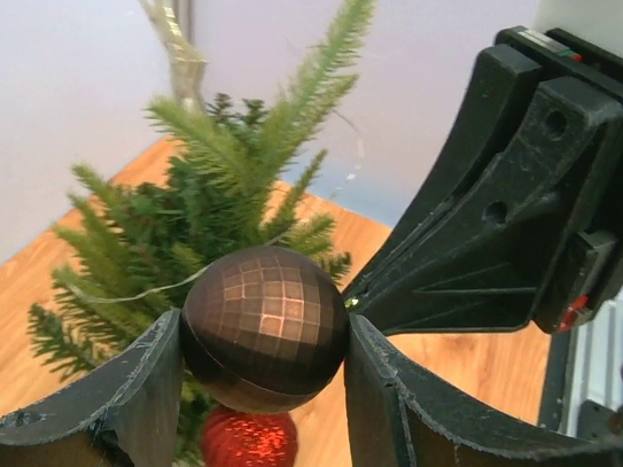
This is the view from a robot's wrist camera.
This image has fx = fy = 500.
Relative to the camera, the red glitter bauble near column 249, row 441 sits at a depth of 26.9 cm.
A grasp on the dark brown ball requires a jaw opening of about 4.4 cm.
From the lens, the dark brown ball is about 12.3 cm away.
